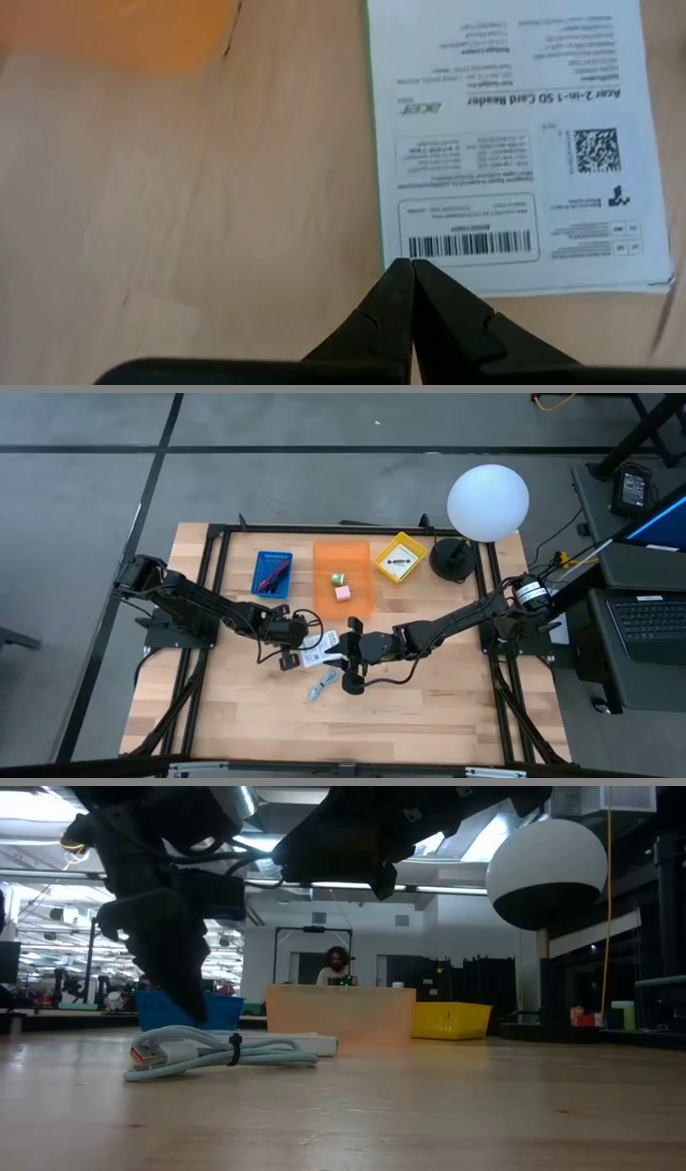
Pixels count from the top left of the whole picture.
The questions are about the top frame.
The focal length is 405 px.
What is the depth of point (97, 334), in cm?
13.0
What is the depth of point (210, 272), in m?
0.131
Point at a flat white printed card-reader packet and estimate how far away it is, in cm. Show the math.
Position in the image: (506, 127)
Edges: (376, 143), (653, 128)
Size in pixels = sqrt((653 - 376)^2 + (143 - 128)^2) = 277 px
Actual size ≈ 9.1 cm
Depth = focal length * actual size / size in pixels = 405 * 9.1 / 277 = 13.3 cm
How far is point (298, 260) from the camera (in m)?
0.131
